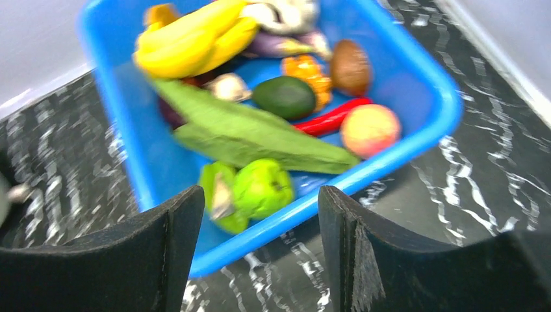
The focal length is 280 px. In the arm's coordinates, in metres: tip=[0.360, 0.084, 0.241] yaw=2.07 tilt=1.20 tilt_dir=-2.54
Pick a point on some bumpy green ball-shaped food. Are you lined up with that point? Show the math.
Bumpy green ball-shaped food: pixel (262, 184)
Spot straight below the gripper: (294, 213)
Offset right in the picture ≈ -0.038 m
Offset up in the picture ≈ 0.034 m
Picture right, in the arm's axes = (cos(yaw), sin(yaw)) = (cos(2.07), sin(2.07)) = (-0.479, 0.878)
Picture up, in the arm's axes = (-sin(yaw), cos(yaw)) = (-0.878, -0.479)
Move = offset right × picture right + offset up × picture up = -0.038 × (-0.479, 0.878) + 0.034 × (-0.878, -0.479) = (-0.012, -0.050) m
Target = tip + move = (0.360, 0.084) + (-0.012, -0.050) = (0.348, 0.034) m
Length of the move = √((-0.012)² + (-0.050)²) = 0.051 m
Lined up (within 0.02 m)? 0.051 ≥ 0.02, so no
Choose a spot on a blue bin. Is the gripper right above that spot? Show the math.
Blue bin: pixel (414, 88)
Spot straight below the gripper: (294, 213)
Offset right in the picture ≈ 0.118 m
Offset up in the picture ≈ 0.119 m
Picture right, in the arm's axes = (cos(yaw), sin(yaw)) = (cos(2.07), sin(2.07)) = (-0.479, 0.878)
Picture up, in the arm's axes = (-sin(yaw), cos(yaw)) = (-0.878, -0.479)
Move = offset right × picture right + offset up × picture up = 0.118 × (-0.479, 0.878) + 0.119 × (-0.878, -0.479) = (-0.161, 0.047) m
Target = tip + move = (0.360, 0.084) + (-0.161, 0.047) = (0.199, 0.131) m
Length of the move = √((-0.161)² + 0.047²) = 0.168 m
Lined up (within 0.02 m)? 0.168 ≥ 0.02, so no
